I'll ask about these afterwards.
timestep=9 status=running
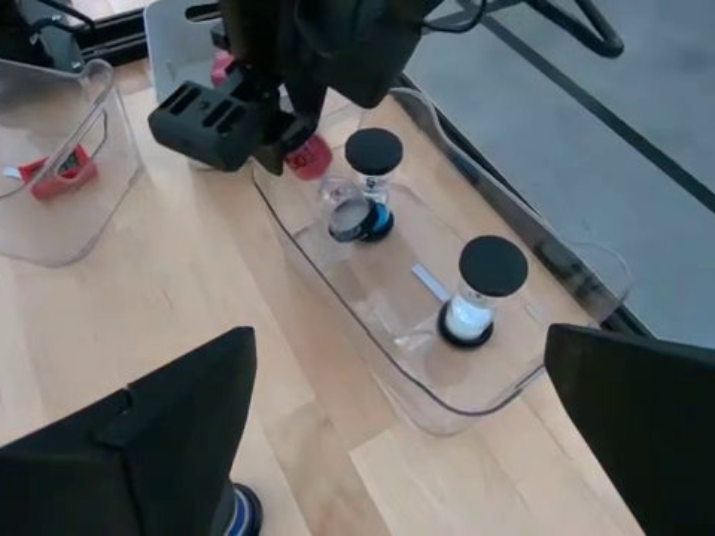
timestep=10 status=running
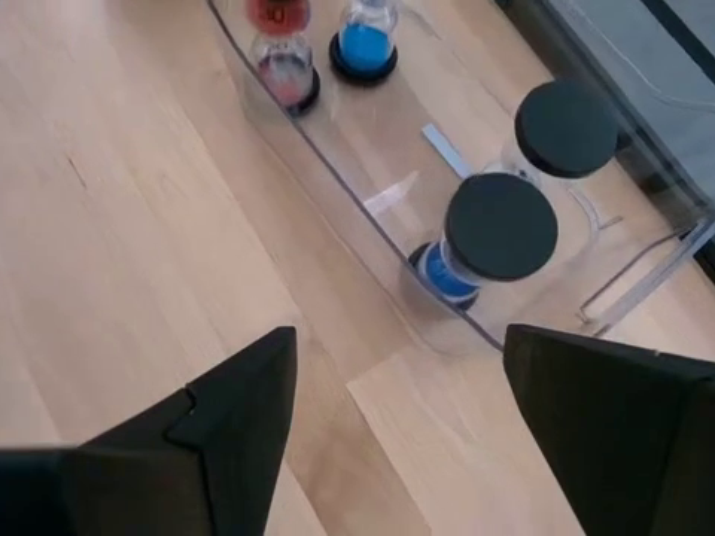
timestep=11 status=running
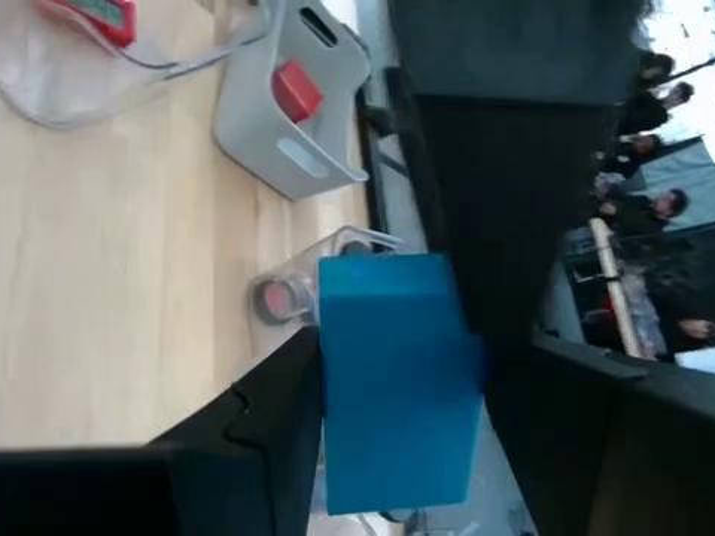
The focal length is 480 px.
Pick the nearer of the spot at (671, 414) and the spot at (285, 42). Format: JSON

{"result": "spot at (671, 414)"}

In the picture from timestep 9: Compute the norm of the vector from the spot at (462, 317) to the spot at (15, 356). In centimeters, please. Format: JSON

{"result_cm": 36.3}

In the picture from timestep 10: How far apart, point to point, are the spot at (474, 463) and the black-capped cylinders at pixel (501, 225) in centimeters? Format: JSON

{"result_cm": 14.6}

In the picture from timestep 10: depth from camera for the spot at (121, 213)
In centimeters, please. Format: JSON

{"result_cm": 28.8}

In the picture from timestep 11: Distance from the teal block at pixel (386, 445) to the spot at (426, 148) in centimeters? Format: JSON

{"result_cm": 6.5}

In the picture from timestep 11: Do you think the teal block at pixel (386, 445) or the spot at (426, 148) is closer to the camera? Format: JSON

{"result": "spot at (426, 148)"}

